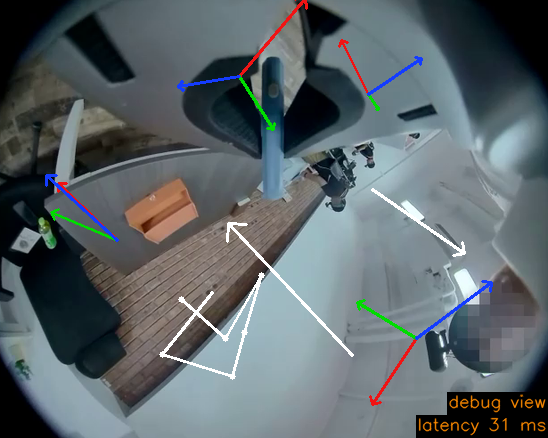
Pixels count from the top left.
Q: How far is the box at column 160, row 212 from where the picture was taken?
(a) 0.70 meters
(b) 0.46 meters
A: b
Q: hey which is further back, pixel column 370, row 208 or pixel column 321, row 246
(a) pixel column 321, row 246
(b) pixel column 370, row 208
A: b
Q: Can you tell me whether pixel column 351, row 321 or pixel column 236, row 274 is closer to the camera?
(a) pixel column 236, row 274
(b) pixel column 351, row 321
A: a
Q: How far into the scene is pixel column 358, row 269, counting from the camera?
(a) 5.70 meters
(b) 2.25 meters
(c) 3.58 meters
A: b
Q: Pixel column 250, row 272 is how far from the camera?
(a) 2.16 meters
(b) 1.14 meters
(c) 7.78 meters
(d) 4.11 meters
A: b
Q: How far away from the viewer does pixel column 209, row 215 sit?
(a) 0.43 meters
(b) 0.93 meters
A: b
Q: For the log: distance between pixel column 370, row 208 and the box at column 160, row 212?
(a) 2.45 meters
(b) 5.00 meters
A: b
